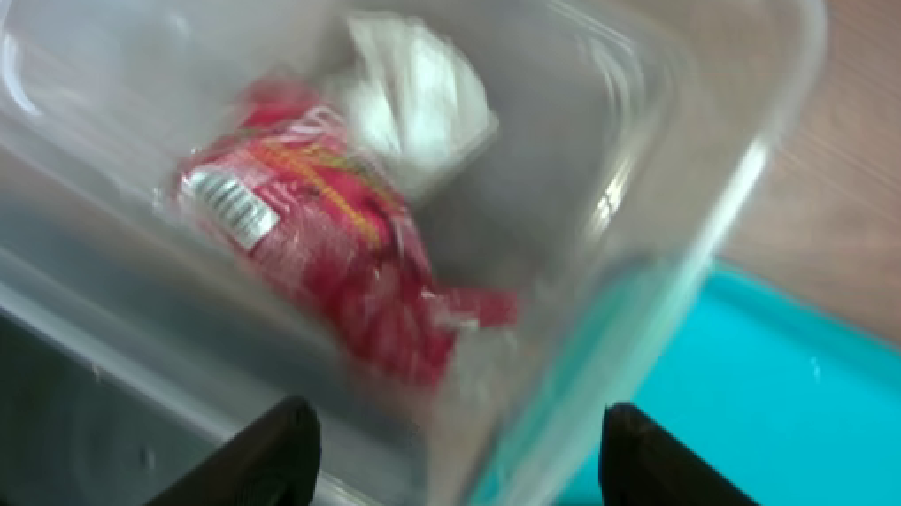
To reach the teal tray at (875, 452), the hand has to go right.
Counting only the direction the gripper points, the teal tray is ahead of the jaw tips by 4.3 inches.
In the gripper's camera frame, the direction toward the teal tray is down.
